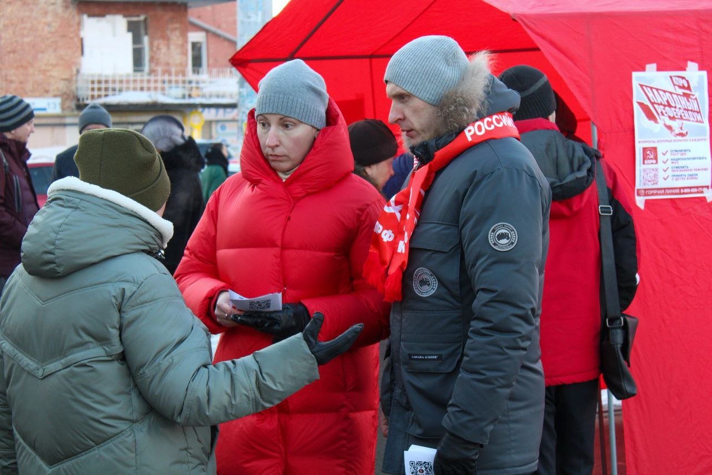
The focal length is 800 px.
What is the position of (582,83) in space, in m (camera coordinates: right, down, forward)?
(1.03, -0.70, 3.65)

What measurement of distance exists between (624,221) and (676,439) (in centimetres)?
124

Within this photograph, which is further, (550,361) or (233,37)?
(233,37)

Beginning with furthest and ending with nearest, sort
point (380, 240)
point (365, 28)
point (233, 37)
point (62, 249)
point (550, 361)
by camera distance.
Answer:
point (233, 37) > point (365, 28) > point (550, 361) > point (380, 240) > point (62, 249)

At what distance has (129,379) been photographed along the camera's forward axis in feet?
6.49

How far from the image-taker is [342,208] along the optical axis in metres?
2.89

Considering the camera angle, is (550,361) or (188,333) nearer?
(188,333)

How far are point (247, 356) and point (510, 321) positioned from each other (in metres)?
0.71

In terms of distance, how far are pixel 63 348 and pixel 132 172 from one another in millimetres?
484

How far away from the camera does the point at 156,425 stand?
2010mm

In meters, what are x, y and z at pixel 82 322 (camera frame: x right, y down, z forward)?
(-0.66, 0.20, 1.93)

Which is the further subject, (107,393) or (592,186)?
(592,186)

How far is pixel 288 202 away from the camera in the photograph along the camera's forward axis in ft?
9.45

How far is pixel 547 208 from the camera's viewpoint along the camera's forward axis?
2.37 meters

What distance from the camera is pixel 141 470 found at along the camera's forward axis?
1.96 meters

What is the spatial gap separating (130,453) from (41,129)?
3150 cm

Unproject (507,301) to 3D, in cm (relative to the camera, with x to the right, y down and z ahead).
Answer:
(41, 17, 216)

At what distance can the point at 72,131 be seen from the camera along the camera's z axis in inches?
1233

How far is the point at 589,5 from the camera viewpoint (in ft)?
12.4

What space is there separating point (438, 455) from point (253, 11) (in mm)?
5883

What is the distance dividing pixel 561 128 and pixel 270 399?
2343mm

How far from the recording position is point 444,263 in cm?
234

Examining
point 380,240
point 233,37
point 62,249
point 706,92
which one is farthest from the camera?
point 233,37
